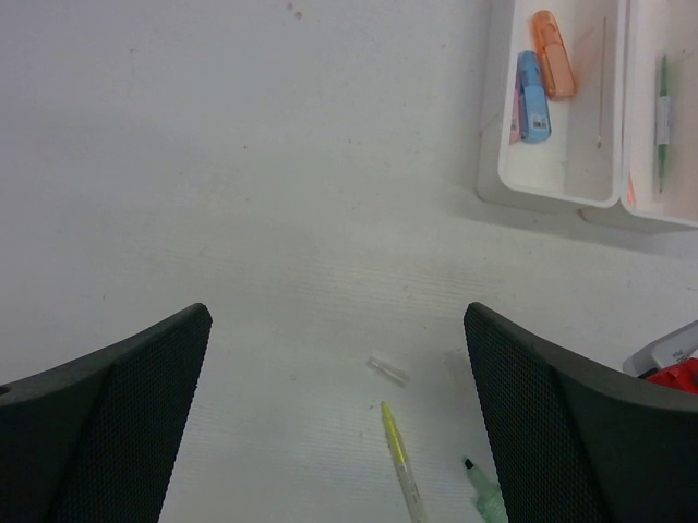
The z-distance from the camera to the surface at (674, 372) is 167mm.
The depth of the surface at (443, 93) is 378mm.
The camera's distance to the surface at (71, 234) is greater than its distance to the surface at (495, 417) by 203mm.
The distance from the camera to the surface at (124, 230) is 325mm.
